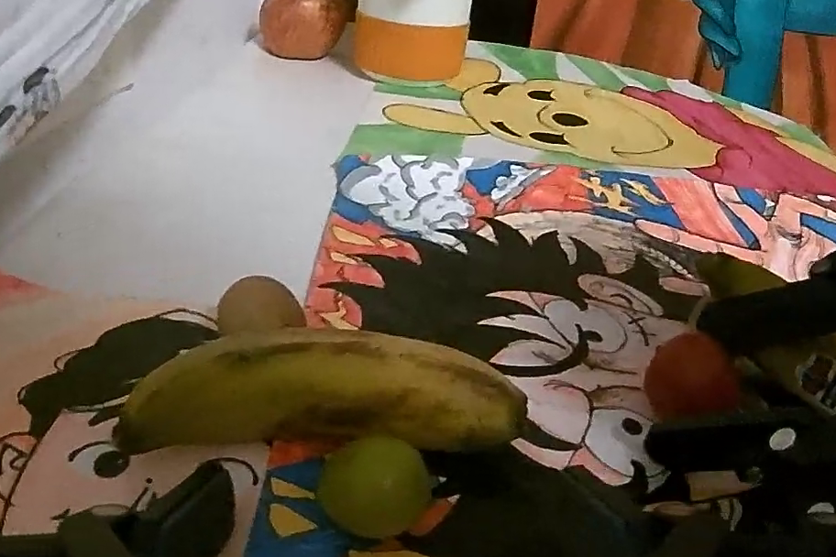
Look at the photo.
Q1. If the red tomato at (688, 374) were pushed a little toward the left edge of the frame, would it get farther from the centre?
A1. No

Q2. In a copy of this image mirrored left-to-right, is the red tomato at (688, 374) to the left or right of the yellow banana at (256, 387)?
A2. Left

